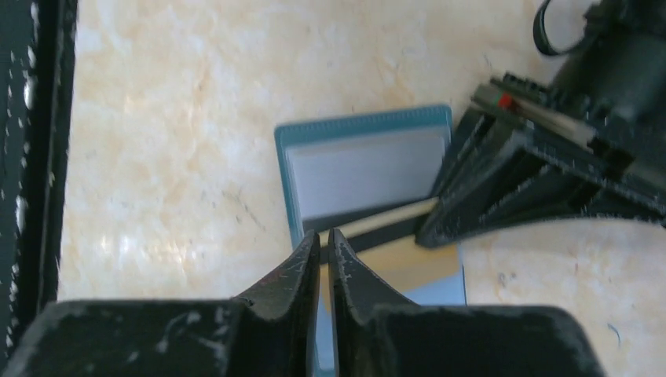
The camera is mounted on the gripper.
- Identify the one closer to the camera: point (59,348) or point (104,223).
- point (59,348)
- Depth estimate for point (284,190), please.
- 7.5 inches
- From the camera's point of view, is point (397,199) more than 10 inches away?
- no
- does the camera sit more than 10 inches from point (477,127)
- no
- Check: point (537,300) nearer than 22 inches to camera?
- yes
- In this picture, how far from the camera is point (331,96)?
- 7.7 inches
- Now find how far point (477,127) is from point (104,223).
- 8.2 inches
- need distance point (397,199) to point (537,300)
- 5.1 inches
